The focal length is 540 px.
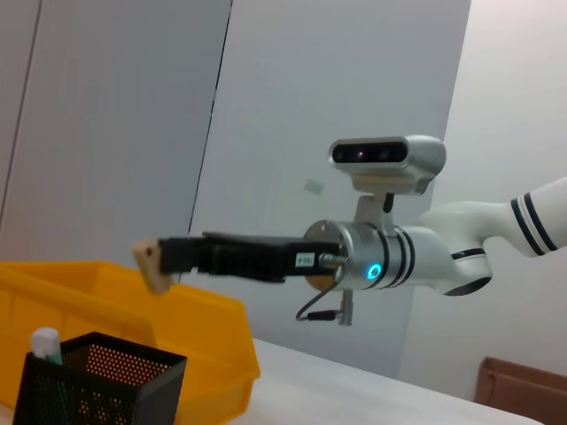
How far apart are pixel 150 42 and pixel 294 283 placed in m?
0.45

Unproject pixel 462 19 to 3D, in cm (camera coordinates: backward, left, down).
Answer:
(-91.5, -31.0, -32.9)

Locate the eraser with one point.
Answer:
[152,266]

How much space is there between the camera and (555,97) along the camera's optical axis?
2.54m

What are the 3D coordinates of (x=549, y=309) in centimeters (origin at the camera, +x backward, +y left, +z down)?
(-267.9, -133.9, 46.4)

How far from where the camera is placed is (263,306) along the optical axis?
3.077 ft

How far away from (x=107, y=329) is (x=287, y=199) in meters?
0.55

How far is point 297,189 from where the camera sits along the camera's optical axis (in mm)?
933

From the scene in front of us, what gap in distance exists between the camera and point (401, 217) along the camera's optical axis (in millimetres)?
924

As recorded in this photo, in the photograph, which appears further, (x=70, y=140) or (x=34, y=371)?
(x=70, y=140)

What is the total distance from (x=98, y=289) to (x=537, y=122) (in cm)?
246.6

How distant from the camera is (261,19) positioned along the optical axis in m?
0.94

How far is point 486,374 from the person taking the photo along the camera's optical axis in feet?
8.21

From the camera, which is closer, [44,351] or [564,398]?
[44,351]

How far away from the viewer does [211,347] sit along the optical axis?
0.52 m

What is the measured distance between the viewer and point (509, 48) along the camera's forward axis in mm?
2548

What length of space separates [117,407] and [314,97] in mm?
720

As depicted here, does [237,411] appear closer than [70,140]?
Yes

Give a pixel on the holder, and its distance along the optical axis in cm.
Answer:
[97,386], 29.8 cm
